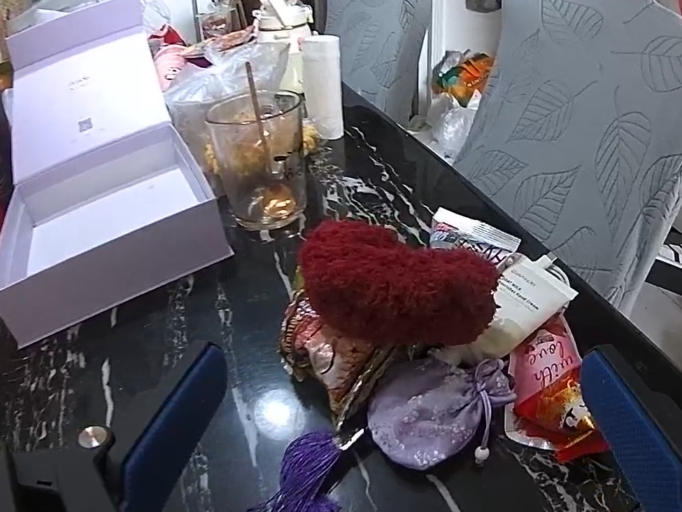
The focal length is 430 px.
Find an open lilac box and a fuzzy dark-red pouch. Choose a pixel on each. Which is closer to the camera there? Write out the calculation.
Open lilac box: at (108, 209), depth ≈ 41.0 cm
Fuzzy dark-red pouch: at (394, 282), depth ≈ 19.1 cm
Compare the depths: 19.1 < 41.0
Closer: fuzzy dark-red pouch
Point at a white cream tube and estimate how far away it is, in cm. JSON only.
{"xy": [524, 307], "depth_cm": 26.4}
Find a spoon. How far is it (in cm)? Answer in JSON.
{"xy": [256, 102], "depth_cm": 37.8}
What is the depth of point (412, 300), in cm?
18.9
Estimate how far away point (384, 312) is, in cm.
19.1
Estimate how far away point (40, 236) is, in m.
0.365
